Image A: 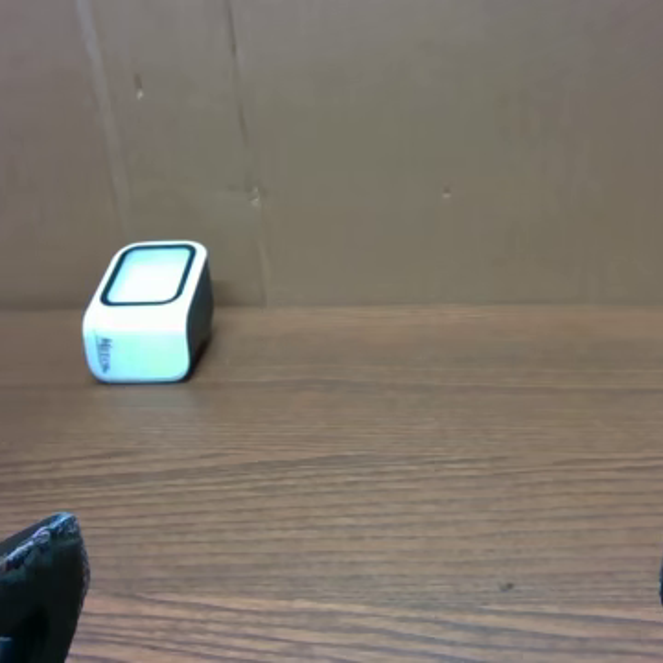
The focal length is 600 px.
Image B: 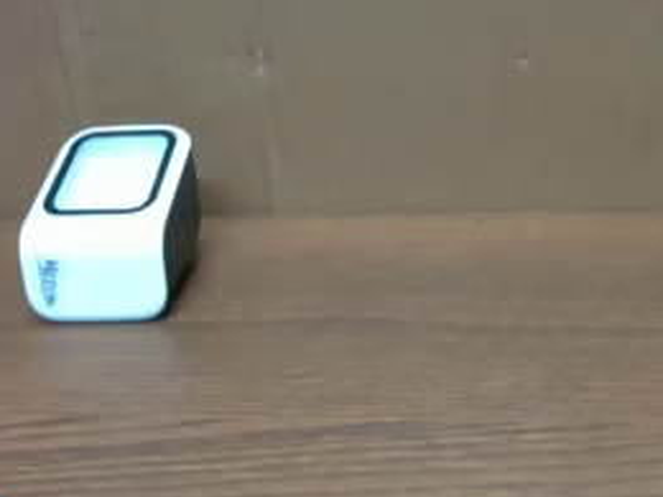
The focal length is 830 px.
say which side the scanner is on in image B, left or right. Left.
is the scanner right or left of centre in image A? Left.
